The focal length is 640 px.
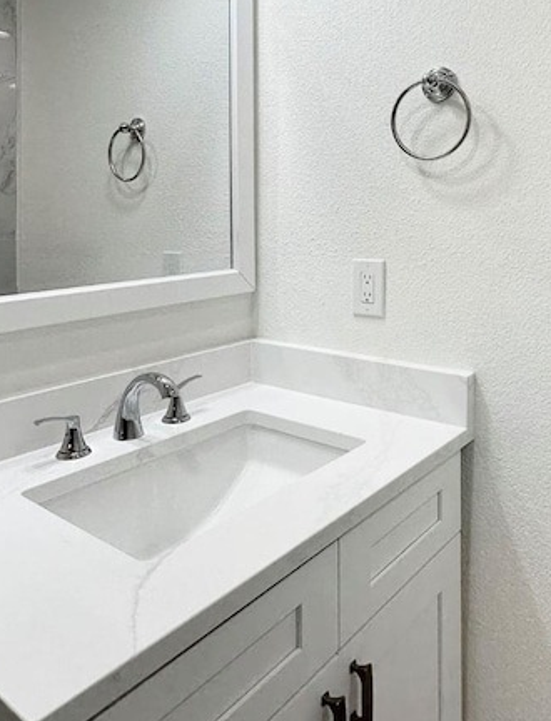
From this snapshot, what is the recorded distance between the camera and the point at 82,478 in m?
1.12

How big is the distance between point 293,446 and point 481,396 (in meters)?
0.38

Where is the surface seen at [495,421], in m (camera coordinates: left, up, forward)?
(-0.42, -0.11, 1.19)

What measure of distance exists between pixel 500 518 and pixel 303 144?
0.89 m

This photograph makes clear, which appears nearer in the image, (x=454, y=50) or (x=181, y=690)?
(x=181, y=690)

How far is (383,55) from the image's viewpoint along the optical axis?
48.4 inches

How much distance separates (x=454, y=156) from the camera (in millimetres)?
1156

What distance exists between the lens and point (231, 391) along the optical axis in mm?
1507

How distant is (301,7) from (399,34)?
277 mm

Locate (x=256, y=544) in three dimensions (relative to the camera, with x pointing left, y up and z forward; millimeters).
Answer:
(17, -223, 842)

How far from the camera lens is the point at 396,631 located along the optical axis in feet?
3.51

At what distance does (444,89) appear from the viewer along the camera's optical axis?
113 centimetres

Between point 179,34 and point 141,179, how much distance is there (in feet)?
1.08

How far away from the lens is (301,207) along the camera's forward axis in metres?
1.43

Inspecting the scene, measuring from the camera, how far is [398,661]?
42.7 inches

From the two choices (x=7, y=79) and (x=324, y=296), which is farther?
(x=324, y=296)

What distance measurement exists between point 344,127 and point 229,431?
26.5 inches

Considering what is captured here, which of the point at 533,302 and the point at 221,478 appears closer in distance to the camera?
the point at 533,302

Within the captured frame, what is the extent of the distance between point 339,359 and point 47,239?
610 mm

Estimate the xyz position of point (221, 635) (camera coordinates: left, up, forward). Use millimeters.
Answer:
(52, -295, 763)

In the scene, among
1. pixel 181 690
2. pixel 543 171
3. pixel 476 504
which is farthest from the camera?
pixel 476 504

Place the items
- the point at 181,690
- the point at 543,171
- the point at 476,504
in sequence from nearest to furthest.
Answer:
the point at 181,690 → the point at 543,171 → the point at 476,504

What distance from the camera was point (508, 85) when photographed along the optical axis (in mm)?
1065
